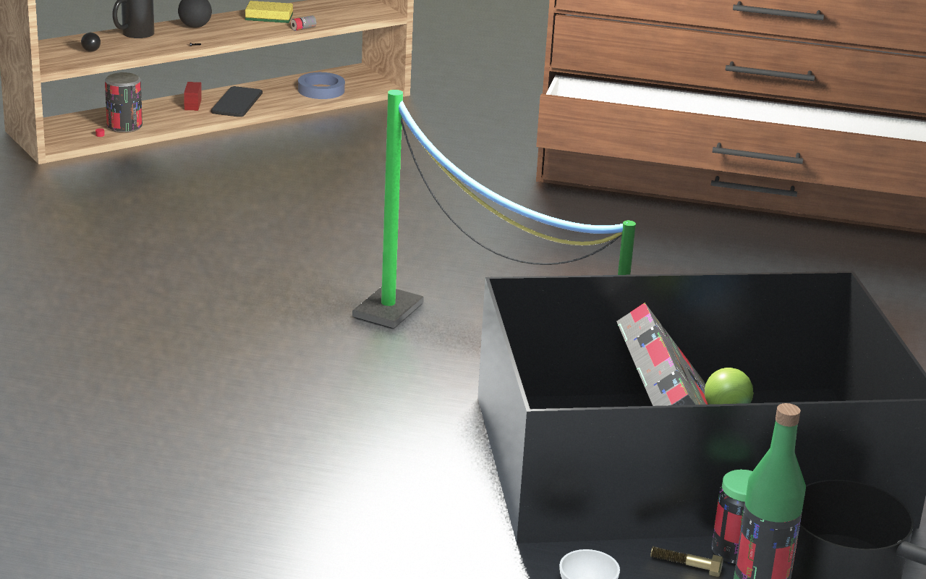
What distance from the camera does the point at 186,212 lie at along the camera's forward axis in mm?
3431

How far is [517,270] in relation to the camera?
3.281 metres

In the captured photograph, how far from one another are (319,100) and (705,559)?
179.7 cm

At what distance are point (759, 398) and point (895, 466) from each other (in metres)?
0.395

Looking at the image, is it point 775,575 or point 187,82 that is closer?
point 775,575

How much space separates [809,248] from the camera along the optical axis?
3426mm

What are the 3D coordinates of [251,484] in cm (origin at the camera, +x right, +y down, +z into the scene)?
(-31.3, 28.8, 261.6)

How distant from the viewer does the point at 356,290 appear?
10.426 ft

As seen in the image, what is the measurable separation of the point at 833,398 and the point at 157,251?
1.254 metres

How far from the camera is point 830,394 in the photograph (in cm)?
292.9

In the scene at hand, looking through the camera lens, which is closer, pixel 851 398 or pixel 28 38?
pixel 851 398

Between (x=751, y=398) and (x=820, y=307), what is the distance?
0.278m

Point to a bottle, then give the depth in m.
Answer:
(772, 506), 2.324 m

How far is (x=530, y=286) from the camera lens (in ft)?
9.117

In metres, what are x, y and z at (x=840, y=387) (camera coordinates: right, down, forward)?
(0.619, 0.161, 2.901)

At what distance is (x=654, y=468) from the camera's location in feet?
8.165

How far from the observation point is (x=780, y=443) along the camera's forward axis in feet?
7.567

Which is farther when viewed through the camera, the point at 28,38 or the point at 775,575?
the point at 28,38
